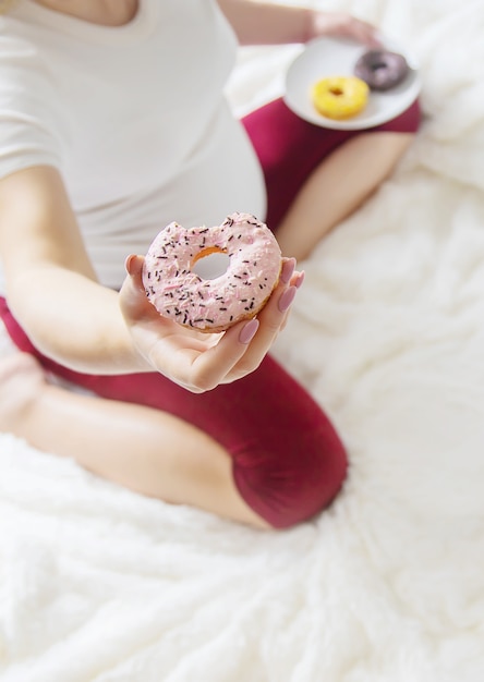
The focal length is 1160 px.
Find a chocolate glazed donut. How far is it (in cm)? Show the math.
Location: (382, 69)
Edges: (354, 69), (408, 70)
Apparent size = √((408 − 354)² + (70 − 69)²) = 54 px
Actual size ≈ 8.1 cm
Depth = focal length × actual size / apparent size = 1160 × 8.1 / 54 = 174.0 cm
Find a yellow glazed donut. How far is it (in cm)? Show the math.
Location: (339, 96)
Edges: (312, 98), (367, 94)
Apparent size = √((367 − 312)² + (98 − 94)²) = 55 px
Actual size ≈ 8.3 cm
Depth = focal length × actual size / apparent size = 1160 × 8.3 / 55 = 175.1 cm
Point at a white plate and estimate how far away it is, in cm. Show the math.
Location: (343, 65)
Edges: (286, 74), (418, 95)
Apparent size = √((418 − 286)² + (95 − 74)²) = 134 px
Actual size ≈ 20.6 cm
Depth = focal length × actual size / apparent size = 1160 × 20.6 / 134 = 178.3 cm
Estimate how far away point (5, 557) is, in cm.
148.4
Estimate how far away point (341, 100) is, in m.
1.72
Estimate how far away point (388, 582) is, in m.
1.49
